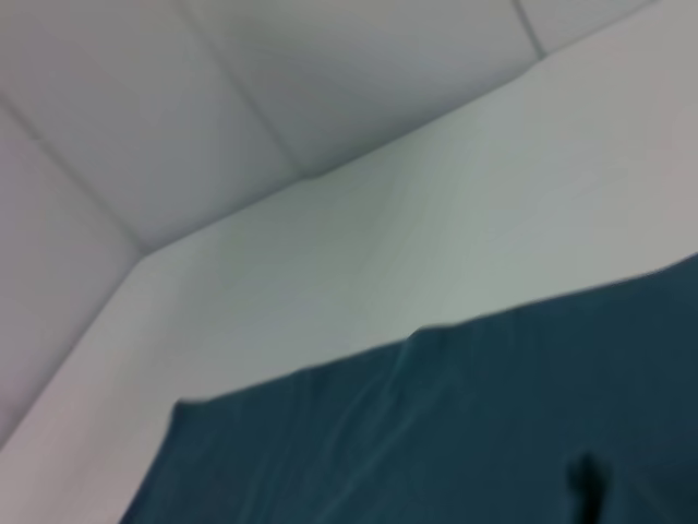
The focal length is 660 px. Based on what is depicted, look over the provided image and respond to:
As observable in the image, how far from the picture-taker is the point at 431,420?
468mm

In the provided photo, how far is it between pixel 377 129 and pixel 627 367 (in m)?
0.63

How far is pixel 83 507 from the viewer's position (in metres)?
0.67

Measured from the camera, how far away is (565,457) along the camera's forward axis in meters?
0.38

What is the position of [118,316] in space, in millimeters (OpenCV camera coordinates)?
(-379, 84, 1062)

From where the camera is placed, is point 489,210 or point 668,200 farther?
point 489,210

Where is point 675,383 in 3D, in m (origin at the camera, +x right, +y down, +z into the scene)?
(0.181, 0.068, 0.377)

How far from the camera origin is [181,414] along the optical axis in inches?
27.08

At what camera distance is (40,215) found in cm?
110.7

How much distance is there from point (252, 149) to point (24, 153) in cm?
40.2

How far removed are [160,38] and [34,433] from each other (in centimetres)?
57.6

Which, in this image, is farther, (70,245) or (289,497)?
(70,245)

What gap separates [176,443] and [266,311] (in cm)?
17.8

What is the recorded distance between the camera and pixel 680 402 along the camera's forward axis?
0.36 meters

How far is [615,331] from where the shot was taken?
43.2cm

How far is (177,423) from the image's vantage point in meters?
0.68

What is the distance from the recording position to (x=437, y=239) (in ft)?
2.16

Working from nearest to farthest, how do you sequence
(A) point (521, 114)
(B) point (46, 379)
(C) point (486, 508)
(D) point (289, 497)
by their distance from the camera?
(C) point (486, 508) < (D) point (289, 497) < (A) point (521, 114) < (B) point (46, 379)

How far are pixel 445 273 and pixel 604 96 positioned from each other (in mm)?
264

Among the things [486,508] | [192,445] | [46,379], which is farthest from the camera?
[46,379]

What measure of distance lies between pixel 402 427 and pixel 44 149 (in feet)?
3.07

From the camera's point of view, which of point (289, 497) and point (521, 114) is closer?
point (289, 497)

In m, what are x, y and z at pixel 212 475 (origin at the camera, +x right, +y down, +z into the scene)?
(-0.124, 0.183, 0.573)
